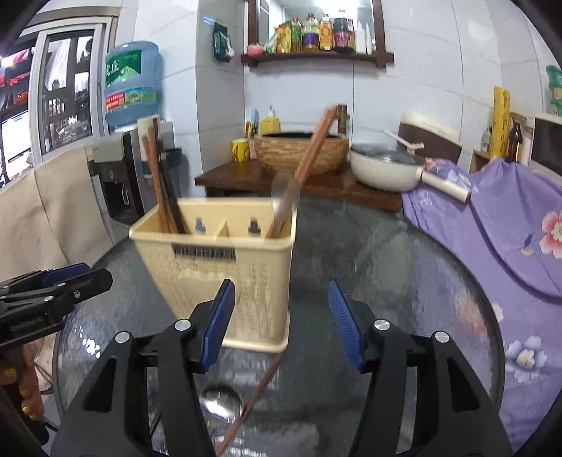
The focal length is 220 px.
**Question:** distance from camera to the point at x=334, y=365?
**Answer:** Estimated at 206 millimetres.

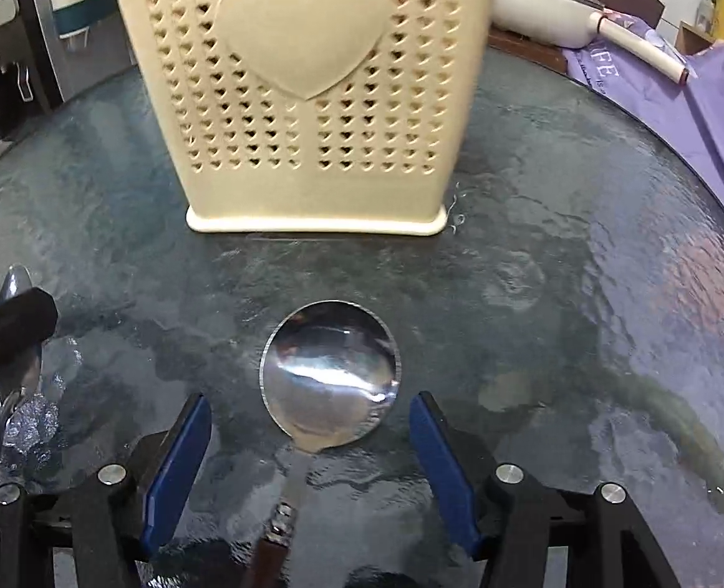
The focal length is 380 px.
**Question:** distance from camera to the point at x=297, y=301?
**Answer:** Estimated at 164 millimetres.

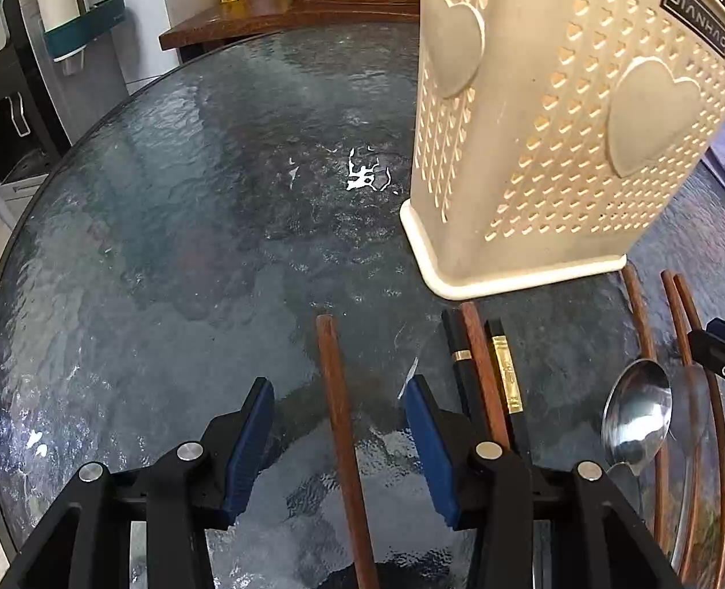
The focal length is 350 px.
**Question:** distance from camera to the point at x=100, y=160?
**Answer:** Estimated at 218 millimetres.

